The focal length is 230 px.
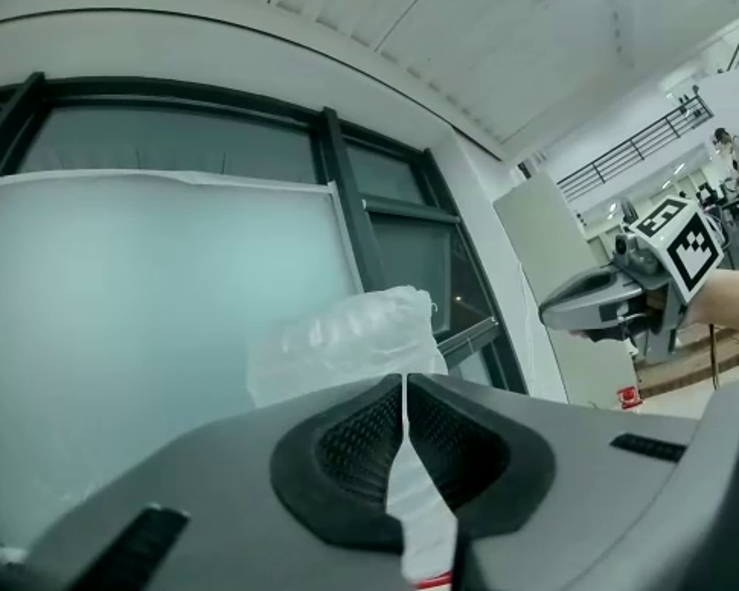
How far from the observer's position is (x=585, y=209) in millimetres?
4136

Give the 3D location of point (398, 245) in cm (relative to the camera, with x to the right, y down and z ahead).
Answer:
(16.1, -27.9, 126.2)

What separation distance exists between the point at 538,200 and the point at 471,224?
1.603 feet

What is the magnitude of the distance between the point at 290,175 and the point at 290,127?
36.4cm

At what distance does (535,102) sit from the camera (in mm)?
1434

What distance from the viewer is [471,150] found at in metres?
1.56

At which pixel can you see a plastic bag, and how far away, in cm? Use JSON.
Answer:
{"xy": [348, 338], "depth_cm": 25.3}

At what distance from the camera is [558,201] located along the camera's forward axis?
0.97m

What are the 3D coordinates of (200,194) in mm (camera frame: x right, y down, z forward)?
(-630, -348, 705)

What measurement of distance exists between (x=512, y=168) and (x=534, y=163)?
4.23 meters

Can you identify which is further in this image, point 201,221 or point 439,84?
point 439,84

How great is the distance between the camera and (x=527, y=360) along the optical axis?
127.8 cm

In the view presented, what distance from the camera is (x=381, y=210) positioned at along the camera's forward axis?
3.563 feet

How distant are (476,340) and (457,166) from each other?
4.096ft

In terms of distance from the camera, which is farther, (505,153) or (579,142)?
(579,142)

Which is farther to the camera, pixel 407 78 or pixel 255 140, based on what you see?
pixel 407 78

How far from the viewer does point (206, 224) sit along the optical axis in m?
0.70

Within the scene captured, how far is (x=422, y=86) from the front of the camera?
123.8cm
